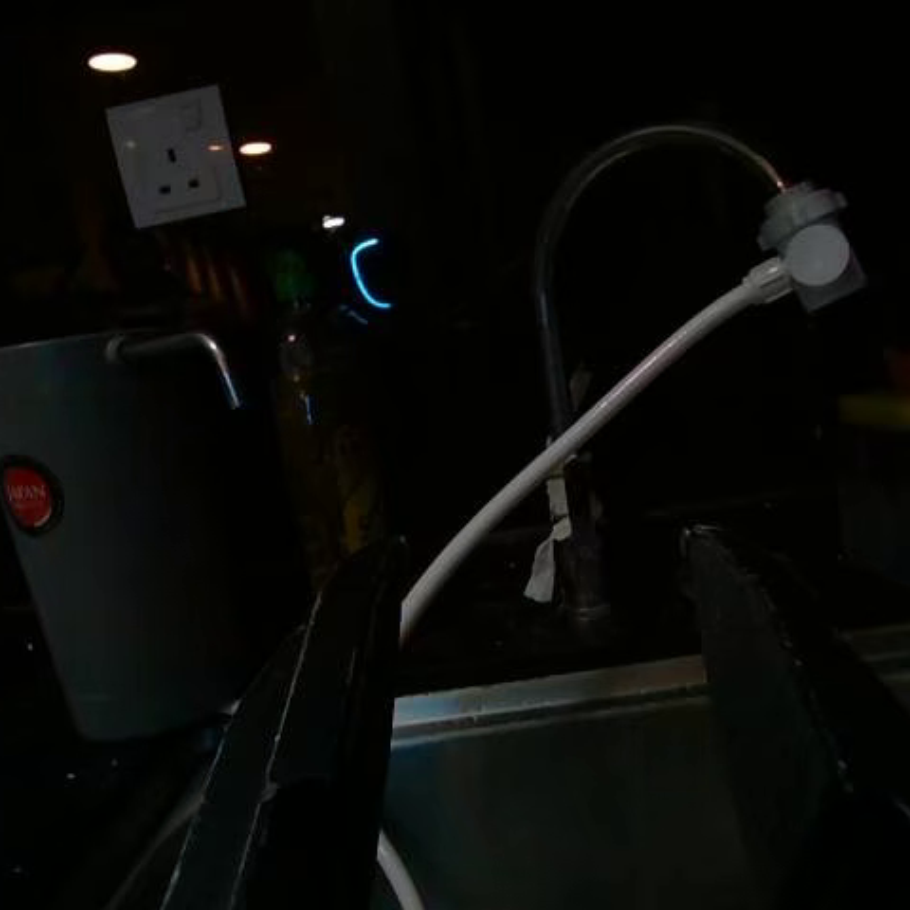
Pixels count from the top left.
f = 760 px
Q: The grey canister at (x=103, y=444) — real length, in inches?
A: 9.5 inches
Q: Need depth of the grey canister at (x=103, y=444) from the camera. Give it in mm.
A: 429 millimetres
